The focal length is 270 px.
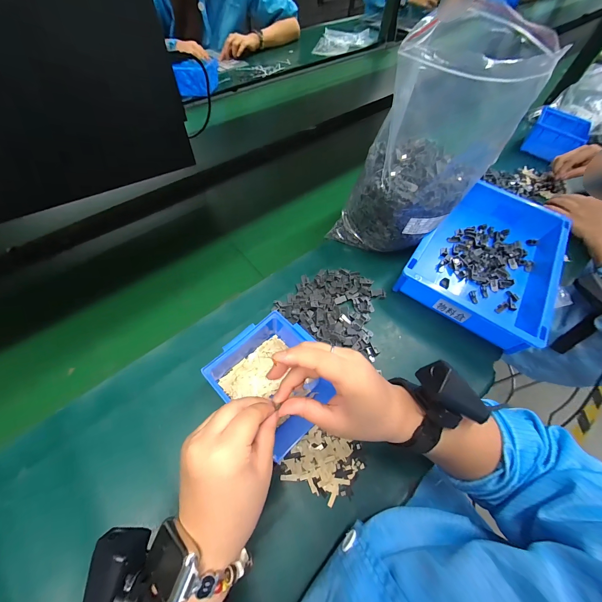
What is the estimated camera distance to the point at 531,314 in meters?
0.439

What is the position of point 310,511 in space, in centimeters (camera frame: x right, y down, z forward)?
(1.1, 24.3, 30.7)

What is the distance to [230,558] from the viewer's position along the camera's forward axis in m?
0.192

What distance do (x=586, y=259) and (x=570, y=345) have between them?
18.9 centimetres

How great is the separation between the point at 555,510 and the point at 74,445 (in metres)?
0.493

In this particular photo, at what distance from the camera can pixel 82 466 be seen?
1.022 ft

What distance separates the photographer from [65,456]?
1.039 feet

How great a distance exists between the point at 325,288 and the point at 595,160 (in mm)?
911

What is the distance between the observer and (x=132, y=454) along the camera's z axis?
0.316 meters

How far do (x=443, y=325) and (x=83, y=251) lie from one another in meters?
0.666

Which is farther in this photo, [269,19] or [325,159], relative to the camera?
[269,19]

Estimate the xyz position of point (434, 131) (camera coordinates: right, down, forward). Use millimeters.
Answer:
(210, -268, 420)

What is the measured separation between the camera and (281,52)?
3.549 feet

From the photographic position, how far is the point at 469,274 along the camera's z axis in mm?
471

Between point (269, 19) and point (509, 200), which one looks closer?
point (509, 200)

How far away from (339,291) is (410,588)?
0.340m

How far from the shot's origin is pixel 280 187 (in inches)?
25.85

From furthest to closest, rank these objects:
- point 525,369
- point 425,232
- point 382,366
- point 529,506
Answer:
point 525,369
point 425,232
point 382,366
point 529,506

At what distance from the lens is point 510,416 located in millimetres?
294

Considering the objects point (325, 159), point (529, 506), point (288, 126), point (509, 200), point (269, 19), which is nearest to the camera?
point (529, 506)

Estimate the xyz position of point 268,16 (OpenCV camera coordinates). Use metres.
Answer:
(-0.129, -1.127, 1.054)

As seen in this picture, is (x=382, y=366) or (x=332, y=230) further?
(x=332, y=230)

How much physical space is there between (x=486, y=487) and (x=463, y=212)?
1.625 ft
